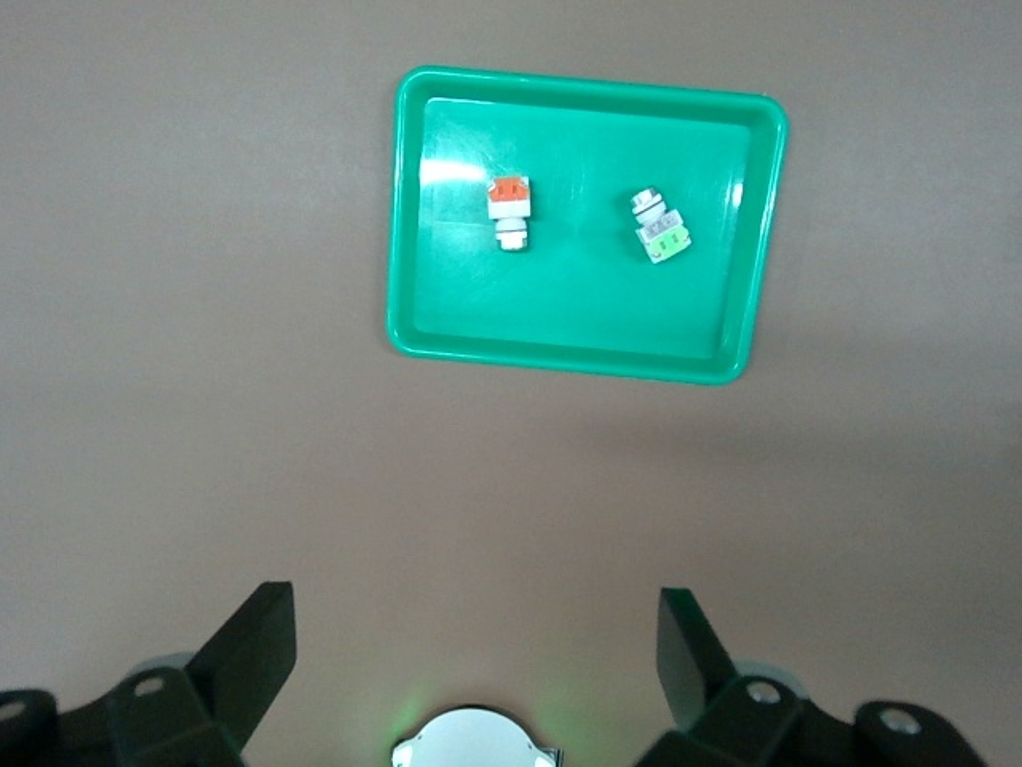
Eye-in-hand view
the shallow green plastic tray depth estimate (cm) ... 59.1
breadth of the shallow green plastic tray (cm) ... 33.5
